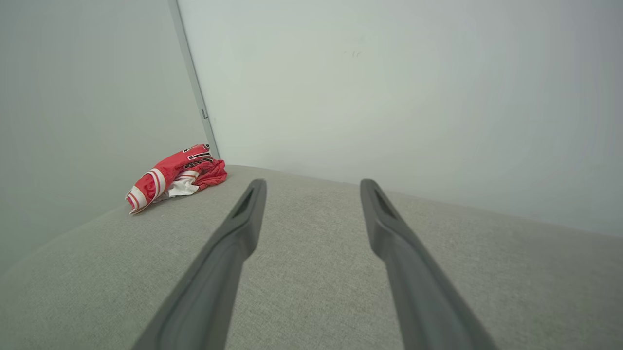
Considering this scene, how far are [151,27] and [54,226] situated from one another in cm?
66.9

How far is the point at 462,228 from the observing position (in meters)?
0.325

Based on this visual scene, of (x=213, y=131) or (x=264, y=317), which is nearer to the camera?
(x=264, y=317)

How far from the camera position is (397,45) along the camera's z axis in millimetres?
508

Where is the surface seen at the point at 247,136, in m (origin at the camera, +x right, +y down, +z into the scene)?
(-0.230, -0.135, 0.883)

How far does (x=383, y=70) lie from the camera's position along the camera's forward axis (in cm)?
54.2

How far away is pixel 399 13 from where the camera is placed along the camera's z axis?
48.4 cm

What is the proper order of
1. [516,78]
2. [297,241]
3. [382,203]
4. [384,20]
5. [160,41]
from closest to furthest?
[382,203]
[297,241]
[516,78]
[384,20]
[160,41]

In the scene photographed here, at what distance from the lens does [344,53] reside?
57.5 cm

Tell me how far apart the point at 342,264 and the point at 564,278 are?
234mm

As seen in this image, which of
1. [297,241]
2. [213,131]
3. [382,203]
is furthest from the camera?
[213,131]

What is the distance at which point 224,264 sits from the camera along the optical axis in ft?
0.227

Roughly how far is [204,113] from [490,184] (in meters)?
0.972

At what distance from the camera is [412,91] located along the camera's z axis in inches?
20.62

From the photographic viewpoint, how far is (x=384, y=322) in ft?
0.690

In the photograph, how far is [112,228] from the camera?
16.44 inches

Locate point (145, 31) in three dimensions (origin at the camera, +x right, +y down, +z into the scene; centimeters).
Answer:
(-53.0, -45.5, 74.2)

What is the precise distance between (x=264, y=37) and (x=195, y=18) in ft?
1.050

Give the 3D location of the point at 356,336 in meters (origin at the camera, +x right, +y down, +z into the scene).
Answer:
(0.041, 0.142, 0.201)

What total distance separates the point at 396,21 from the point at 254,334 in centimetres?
59.3

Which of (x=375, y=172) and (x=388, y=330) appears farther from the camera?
(x=375, y=172)

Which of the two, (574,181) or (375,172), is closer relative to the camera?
(574,181)

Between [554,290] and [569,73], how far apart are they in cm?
38.4
